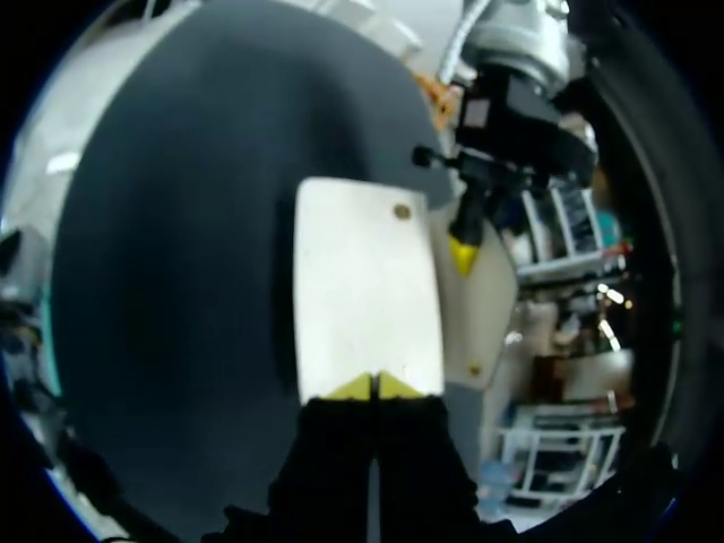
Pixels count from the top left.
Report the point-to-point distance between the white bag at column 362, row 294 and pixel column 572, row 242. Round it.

104 inches

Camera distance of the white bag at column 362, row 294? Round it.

8 inches

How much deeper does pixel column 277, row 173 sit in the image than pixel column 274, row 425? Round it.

2 inches

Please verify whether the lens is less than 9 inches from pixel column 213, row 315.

yes

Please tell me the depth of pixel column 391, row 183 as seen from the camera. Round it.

14 inches

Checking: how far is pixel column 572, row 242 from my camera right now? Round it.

71 inches

